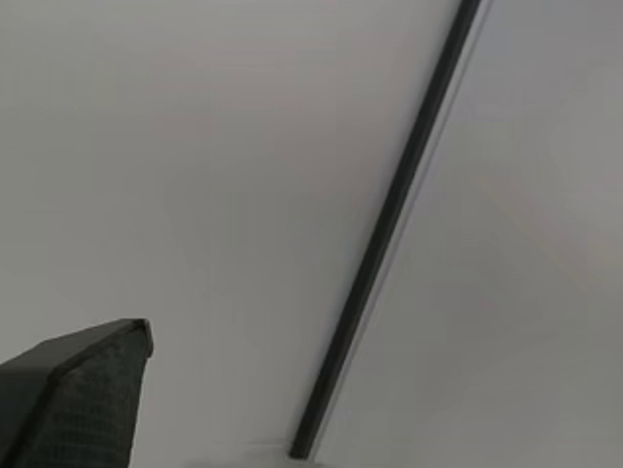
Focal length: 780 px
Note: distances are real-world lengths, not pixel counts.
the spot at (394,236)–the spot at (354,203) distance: 67 mm.
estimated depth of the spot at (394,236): 929 mm.
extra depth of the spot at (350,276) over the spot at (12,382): 863 mm.
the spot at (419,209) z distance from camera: 957 mm.
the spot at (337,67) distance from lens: 842 mm.
